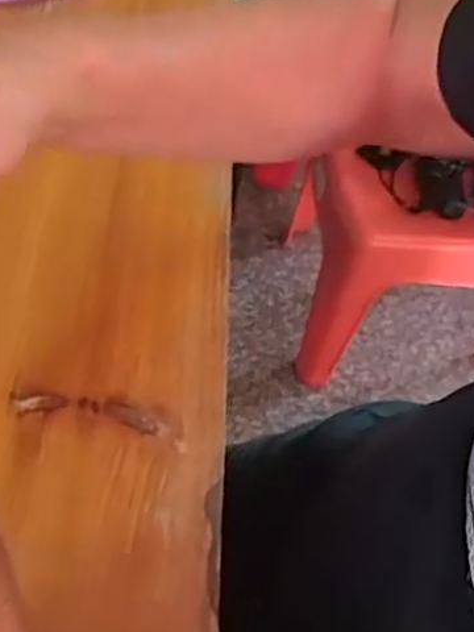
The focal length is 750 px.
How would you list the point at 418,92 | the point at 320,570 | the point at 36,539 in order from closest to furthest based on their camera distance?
1. the point at 36,539
2. the point at 418,92
3. the point at 320,570

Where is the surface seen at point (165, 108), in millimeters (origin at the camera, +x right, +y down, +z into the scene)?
(-31, -87, 315)

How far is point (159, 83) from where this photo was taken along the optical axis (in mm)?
301

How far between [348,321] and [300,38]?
813 millimetres

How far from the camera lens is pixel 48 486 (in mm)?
318

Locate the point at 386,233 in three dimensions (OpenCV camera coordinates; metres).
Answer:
(0.190, -0.107, 1.031)

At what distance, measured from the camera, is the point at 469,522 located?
1.048ft

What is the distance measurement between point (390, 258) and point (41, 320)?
0.723 meters

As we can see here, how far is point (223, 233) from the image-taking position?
1.400ft

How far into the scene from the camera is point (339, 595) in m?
0.447

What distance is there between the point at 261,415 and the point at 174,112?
36.73 inches

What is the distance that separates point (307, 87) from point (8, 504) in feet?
0.740

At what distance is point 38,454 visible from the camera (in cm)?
32.5

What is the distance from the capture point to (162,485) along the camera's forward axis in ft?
1.088

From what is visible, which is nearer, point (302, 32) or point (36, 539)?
point (36, 539)

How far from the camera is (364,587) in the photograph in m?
0.448

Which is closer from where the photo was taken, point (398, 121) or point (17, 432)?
point (17, 432)

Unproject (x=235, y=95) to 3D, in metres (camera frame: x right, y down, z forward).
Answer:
(-0.002, -0.096, 0.334)

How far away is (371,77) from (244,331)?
0.986m

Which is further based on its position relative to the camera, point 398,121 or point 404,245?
point 404,245

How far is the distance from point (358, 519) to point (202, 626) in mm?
176

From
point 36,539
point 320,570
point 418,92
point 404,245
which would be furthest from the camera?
point 404,245

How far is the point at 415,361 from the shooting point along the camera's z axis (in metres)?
1.313
